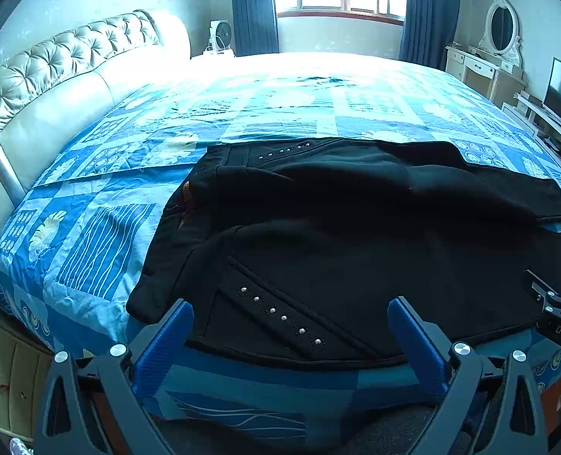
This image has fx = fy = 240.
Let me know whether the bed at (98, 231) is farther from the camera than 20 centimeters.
yep
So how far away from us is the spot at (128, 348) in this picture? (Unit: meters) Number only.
0.064
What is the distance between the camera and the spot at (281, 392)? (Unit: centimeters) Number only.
16.5
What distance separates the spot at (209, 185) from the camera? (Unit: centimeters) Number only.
27.8
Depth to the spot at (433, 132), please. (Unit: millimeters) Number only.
422
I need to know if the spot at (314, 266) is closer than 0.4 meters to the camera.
yep
